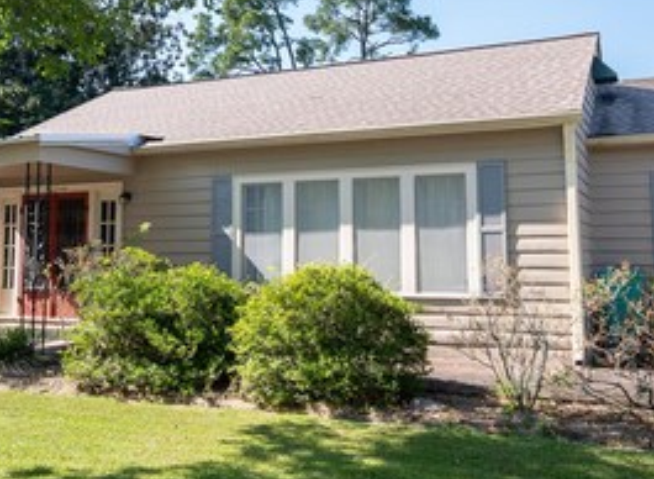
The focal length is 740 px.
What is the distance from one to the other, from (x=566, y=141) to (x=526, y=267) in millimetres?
1716

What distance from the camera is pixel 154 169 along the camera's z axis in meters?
12.3

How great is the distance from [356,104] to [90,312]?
5257mm

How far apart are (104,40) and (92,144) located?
4.22 meters

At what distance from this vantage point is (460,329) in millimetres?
9895

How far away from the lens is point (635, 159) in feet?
37.1

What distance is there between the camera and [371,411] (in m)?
7.38

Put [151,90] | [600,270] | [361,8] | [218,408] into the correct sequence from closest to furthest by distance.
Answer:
[218,408] < [600,270] < [151,90] < [361,8]

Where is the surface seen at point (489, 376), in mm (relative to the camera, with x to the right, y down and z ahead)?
(1929, 1579, 8740)

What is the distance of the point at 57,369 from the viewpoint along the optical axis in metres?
9.85

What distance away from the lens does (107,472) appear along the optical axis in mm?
5327

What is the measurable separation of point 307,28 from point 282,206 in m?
28.3

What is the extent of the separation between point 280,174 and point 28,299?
5.42 metres

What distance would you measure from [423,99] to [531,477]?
23.0 feet

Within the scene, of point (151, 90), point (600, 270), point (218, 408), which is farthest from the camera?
point (151, 90)

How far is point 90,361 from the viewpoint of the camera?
869 cm

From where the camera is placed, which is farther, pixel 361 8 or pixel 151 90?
pixel 361 8

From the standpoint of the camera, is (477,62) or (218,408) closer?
(218,408)

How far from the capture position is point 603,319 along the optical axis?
7.15 meters

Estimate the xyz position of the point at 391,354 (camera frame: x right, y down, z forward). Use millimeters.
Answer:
(669, 1147, 7615)

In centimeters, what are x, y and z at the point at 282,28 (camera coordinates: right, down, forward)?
(-223, -1089, 3694)

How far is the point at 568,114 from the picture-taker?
362 inches
